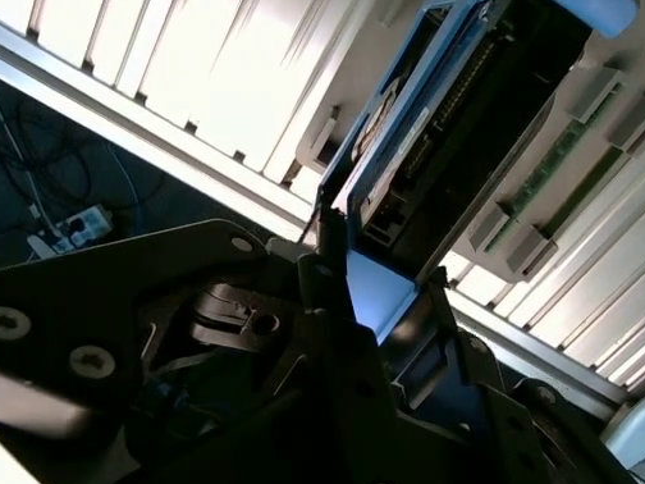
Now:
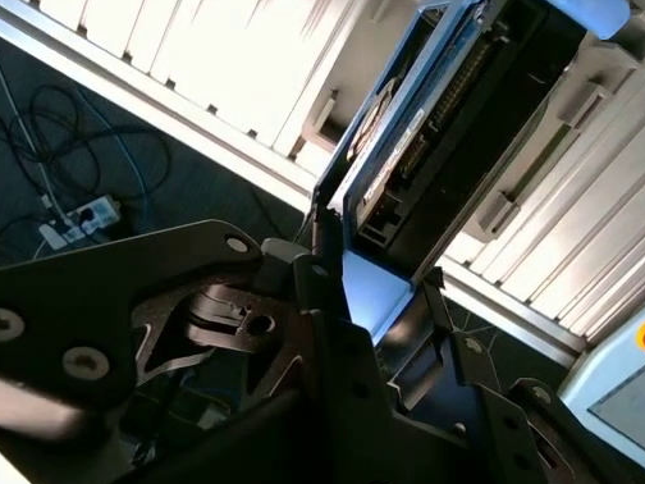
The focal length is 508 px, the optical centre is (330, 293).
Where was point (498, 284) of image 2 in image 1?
[526, 329]
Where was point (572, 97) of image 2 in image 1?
[625, 115]
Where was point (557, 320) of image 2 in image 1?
[593, 368]
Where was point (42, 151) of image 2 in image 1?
[30, 159]
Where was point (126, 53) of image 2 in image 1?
[85, 62]
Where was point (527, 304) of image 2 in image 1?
[560, 350]
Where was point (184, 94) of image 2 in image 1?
[158, 110]
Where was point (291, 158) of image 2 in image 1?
[284, 184]
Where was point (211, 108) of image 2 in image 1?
[190, 126]
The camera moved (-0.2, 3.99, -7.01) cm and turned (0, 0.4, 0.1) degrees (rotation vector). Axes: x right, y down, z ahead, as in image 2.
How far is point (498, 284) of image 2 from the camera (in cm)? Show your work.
In image 1: (526, 329)
Lens distortion: small
With the camera's turn undone = (526, 329) rotated by (0, -0.4, -0.1) degrees = (522, 329)
Disparity in y = 329 - 284 = 45 px
Pixels from centre = 329 - 293 = 36 px
Depth = (focal length * move down - pixels from centre * move ahead) / disparity = (508 * 3.99 - 36 * (-7.01)) / 45 = (2026.92 - (-252.36)) / 45 = 2279.28 / 45 = 50.7 cm
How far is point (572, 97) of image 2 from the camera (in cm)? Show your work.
In image 1: (625, 115)
Lens distortion: small
With the camera's turn undone = (625, 115) rotated by (0, -0.4, -0.1) degrees = (620, 115)
Disparity in x = 620 - 572 = 48 px
Pixels from centre = 620 - 330 = 290 px
Depth = (focal length * move right - pixels from centre * move ahead) / disparity = (508 * (-0.2) - 290 * (-7.01)) / 48 = (-101.6 - (-2032.9)) / 48 = 1931.3 / 48 = 40.2 cm
